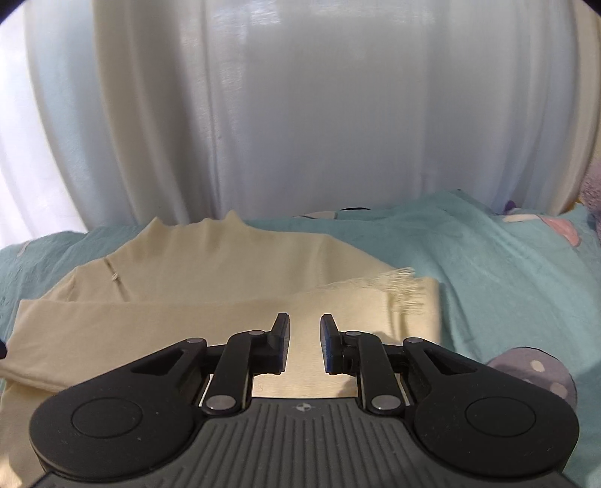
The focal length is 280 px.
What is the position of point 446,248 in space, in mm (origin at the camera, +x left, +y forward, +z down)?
(-145, 263, -8)

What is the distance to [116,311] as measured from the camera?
0.752ft

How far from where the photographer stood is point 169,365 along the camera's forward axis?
74mm

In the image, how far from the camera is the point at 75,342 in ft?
0.658

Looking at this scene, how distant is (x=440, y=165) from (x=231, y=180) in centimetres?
35.1

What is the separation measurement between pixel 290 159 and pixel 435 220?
0.236 metres

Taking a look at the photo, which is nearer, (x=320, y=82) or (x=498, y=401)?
(x=498, y=401)

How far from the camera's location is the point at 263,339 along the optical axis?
95 mm

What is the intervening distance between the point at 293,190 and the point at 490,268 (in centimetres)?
32.1

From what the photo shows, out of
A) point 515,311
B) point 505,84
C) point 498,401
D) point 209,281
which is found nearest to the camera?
point 498,401

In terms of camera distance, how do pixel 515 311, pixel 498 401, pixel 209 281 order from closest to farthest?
pixel 498 401 → pixel 515 311 → pixel 209 281

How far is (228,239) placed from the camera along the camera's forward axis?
0.305 meters

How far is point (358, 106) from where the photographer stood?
366mm

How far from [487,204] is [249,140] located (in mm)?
440

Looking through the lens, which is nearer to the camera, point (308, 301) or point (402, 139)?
point (308, 301)

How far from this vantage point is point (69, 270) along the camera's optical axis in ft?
0.992

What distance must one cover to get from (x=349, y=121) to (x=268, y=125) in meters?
0.121

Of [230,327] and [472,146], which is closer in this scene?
[230,327]

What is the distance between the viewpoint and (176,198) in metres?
0.415

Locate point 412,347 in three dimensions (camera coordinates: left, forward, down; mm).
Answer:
(-35, 83, 29)

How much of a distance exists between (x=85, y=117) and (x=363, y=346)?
0.512 metres

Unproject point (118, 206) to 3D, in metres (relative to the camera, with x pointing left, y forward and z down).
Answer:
(0.344, 0.432, -0.092)

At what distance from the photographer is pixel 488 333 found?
0.605 feet
